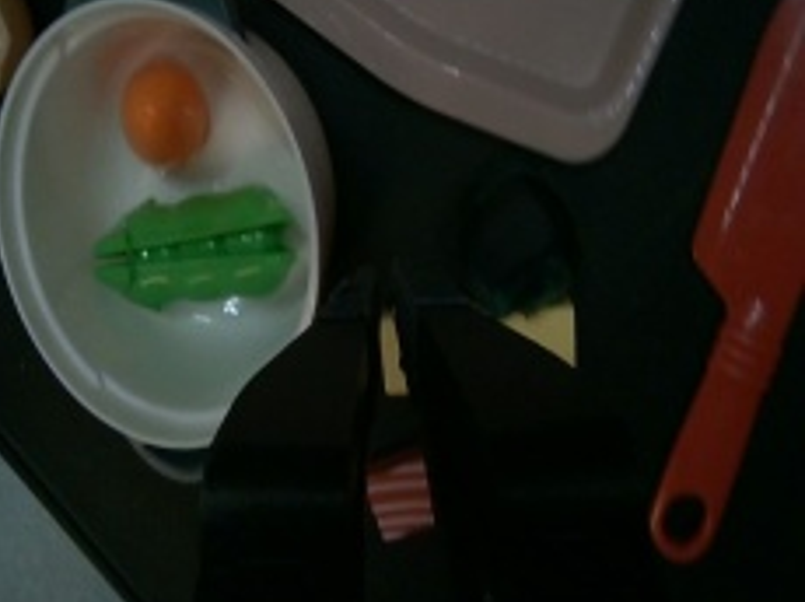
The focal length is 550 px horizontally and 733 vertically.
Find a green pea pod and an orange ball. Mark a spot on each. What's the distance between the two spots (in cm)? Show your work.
Green pea pod: pixel (204, 246), depth ~ 21.4 cm
Orange ball: pixel (162, 110), depth ~ 21.1 cm
Offset in the image plane ~ 4.2 cm
Depth offset = 21.4 - 21.1 = 0.3 cm
Total distance = sqrt(offset in the image plane**2 + depth offset**2) = sqrt(4.2**2 + 0.3**2) = 4.2 cm
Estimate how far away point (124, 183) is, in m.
0.23
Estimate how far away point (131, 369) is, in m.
0.22
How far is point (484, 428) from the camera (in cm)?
7.6
